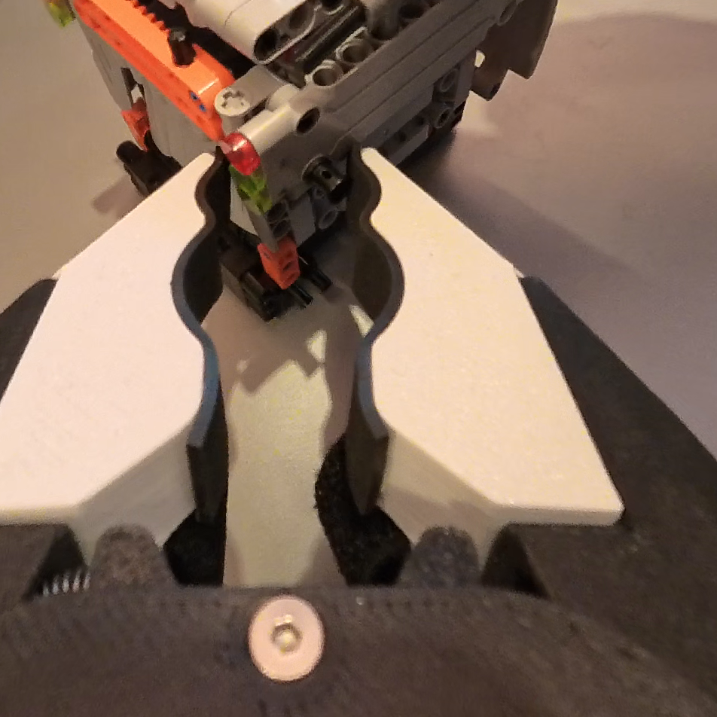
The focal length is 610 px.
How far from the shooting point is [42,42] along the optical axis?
8.53 inches

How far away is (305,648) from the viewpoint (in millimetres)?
57

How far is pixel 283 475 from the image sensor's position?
18.9 cm

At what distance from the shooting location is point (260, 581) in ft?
0.598

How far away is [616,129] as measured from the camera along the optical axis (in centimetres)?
22.3

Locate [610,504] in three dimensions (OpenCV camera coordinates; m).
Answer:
(0.025, 0.013, 0.071)

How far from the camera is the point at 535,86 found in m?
0.225

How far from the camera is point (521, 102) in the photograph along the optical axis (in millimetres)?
223

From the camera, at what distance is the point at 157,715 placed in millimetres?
51

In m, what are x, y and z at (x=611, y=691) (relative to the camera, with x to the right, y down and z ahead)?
(0.019, 0.024, 0.056)

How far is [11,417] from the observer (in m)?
0.071
